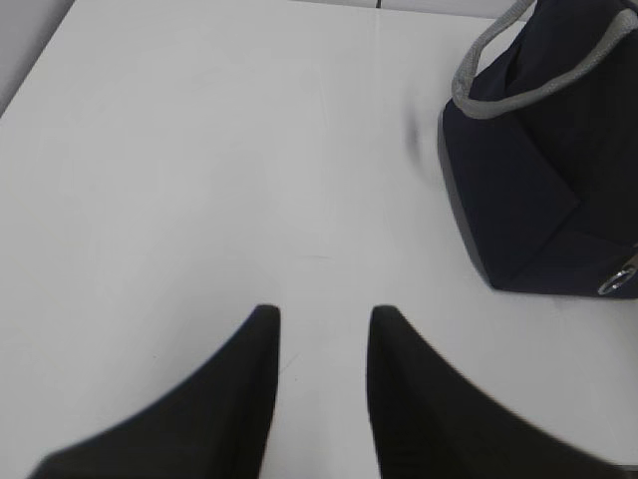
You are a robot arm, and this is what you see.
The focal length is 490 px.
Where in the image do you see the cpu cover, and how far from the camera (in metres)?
no cpu cover in this image
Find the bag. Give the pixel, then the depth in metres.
(533, 190), 0.356 m
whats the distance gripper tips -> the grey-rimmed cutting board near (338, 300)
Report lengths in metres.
not in frame
